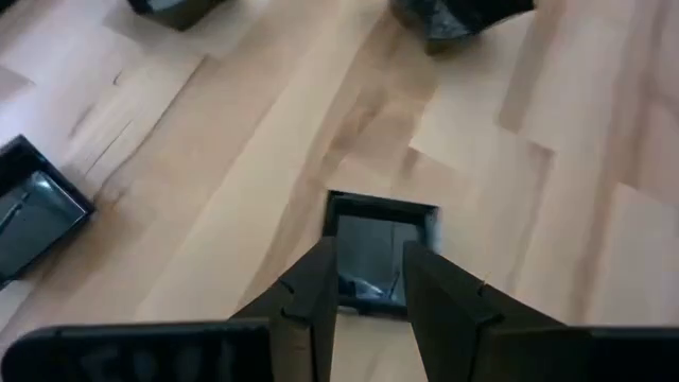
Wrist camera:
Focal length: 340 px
estimated depth of the small square plate @ (371, 228):
19.2 cm.
